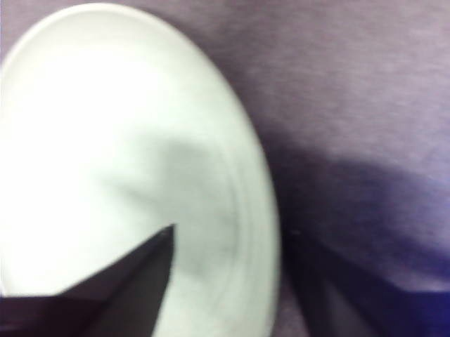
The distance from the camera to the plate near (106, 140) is 162 millimeters.
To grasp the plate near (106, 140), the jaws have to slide left.
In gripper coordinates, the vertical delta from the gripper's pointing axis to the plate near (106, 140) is 27 millimeters up.
